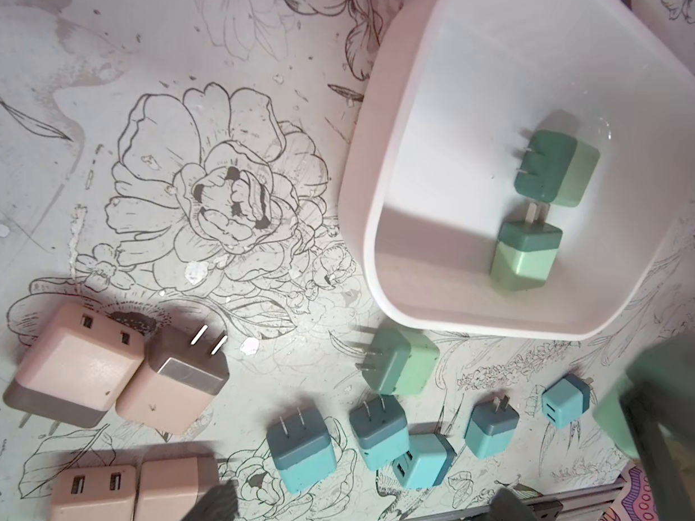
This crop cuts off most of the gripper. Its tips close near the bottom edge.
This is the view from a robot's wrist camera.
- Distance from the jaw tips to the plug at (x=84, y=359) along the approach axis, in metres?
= 0.081
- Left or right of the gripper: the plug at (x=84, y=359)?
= left
